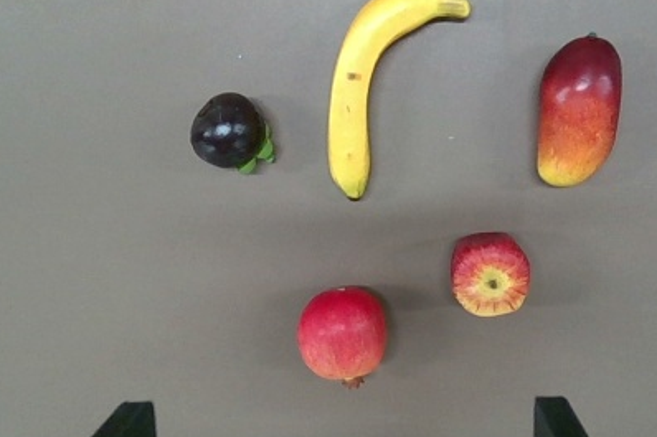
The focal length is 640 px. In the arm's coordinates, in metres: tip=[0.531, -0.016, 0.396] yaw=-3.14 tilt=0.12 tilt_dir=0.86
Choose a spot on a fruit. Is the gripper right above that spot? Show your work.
Fruit: at (580, 86)
Spot straight below the gripper: (413, 162)
Offset right in the image ≈ 0.129 m
Offset up in the image ≈ 0.068 m
Image right, in the arm's axes = (cos(yaw), sin(yaw)) = (cos(-3.14), sin(-3.14)) = (-1.000, -0.002)
Image up, in the arm's axes = (-sin(yaw), cos(yaw)) = (0.002, -1.000)
Move = offset right * image right + offset up * image up = 0.129 * (-1.000, -0.002) + 0.068 * (0.002, -1.000) = (-0.129, -0.068) m
New position = tip + move = (0.531, -0.016) + (-0.129, -0.068) = (0.402, -0.084) m
Distance to move = sqrt((-0.129)^2 + (-0.068)^2) = 0.146 m
Lined up (within 0.02 m)? 0.146 >= 0.02, so no
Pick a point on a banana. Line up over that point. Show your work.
Banana: at (401, 9)
Spot straight below the gripper: (413, 162)
Offset right in the image ≈ -0.007 m
Offset up in the image ≈ 0.129 m
Image right, in the arm's axes = (cos(yaw), sin(yaw)) = (cos(-3.14), sin(-3.14)) = (-1.000, -0.002)
Image up, in the arm's axes = (-sin(yaw), cos(yaw)) = (0.002, -1.000)
Move = offset right * image right + offset up * image up = -0.007 * (-1.000, -0.002) + 0.129 * (0.002, -1.000) = (0.007, -0.129) m
New position = tip + move = (0.531, -0.016) + (0.007, -0.129) = (0.538, -0.145) m
Distance to move = sqrt(0.007^2 + (-0.129)^2) = 0.129 m
Lined up before moving (within 0.02 m)? 0.129 >= 0.02, so no
